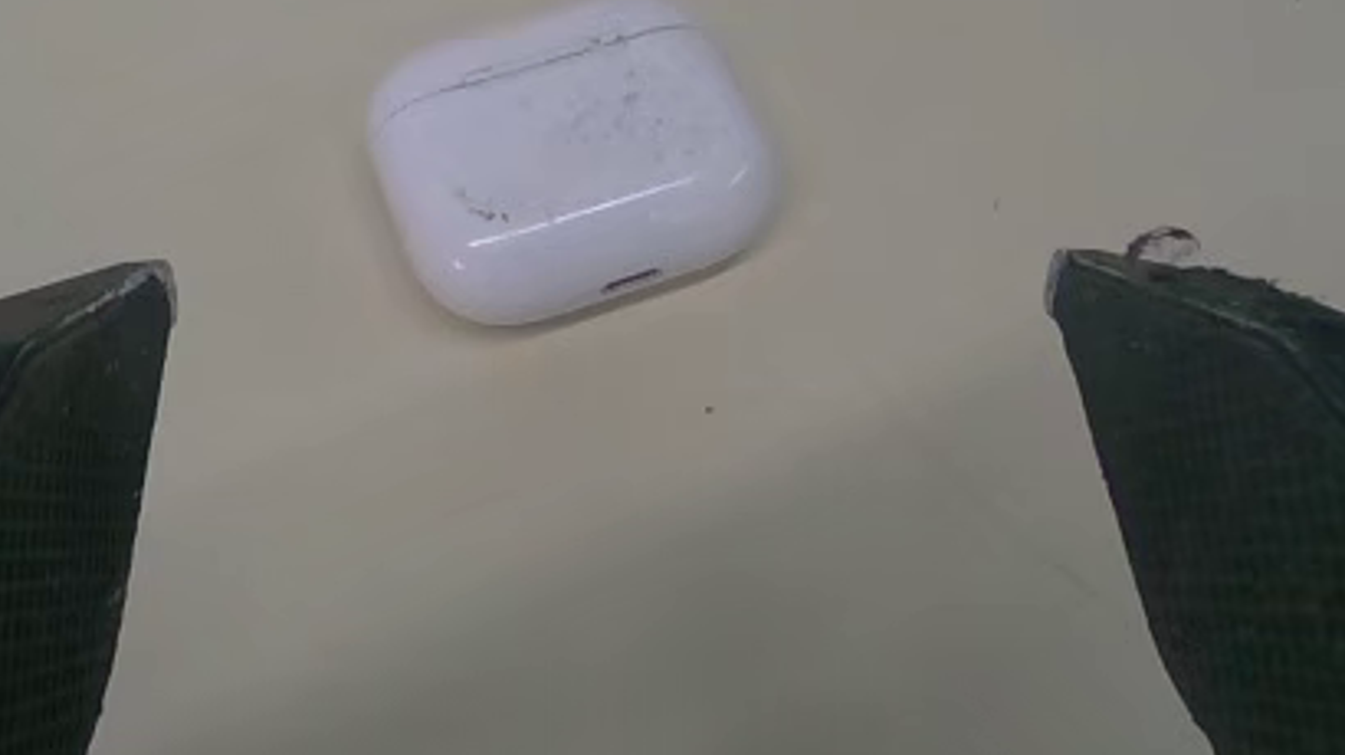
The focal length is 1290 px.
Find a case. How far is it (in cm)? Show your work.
Pixel: (572, 155)
Opposite edges: (396, 215), (749, 105)
Apparent size = √((749 − 396)² + (215 − 105)²) = 370 px
Actual size ≈ 5.2 cm
Distance from the camera = focal length × actual size ÷ apparent size = 1290 × 5.2 ÷ 370 = 18.1 cm
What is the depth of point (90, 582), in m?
0.08
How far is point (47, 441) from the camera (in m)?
0.07
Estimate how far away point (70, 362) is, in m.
0.08
